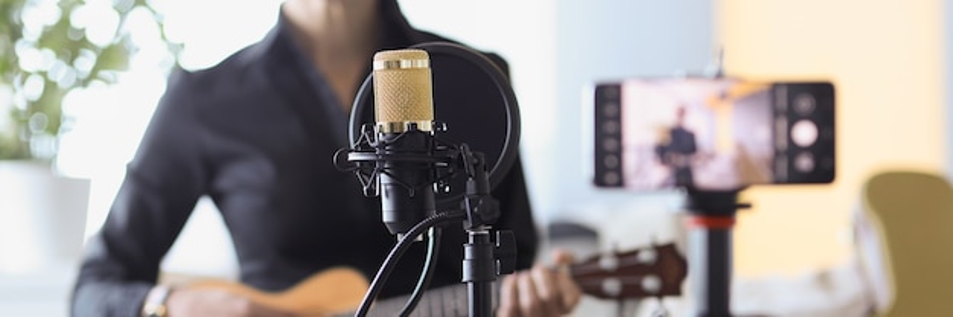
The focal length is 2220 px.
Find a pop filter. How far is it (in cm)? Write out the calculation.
Position in the image: (462, 110)
Opposite edges: (370, 73), (518, 142)
Apparent size = √((518 − 370)² + (142 − 73)²) = 163 px
Real size ≈ 14.1 cm
Distance = focal length × real size / apparent size = 2220 × 14.1 / 163 = 192.0 cm
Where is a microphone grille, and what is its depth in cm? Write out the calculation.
Position in the image: (402, 90)
Opposite edges: (401, 49), (404, 128)
Apparent size = √((404 − 401)² + (128 − 49)²) = 79 px
Real size ≈ 6.5 cm
Distance = focal length × real size / apparent size = 2220 × 6.5 / 79 = 182.7 cm
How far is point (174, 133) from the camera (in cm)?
283.7
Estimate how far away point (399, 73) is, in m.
1.802
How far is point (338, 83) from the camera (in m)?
2.786
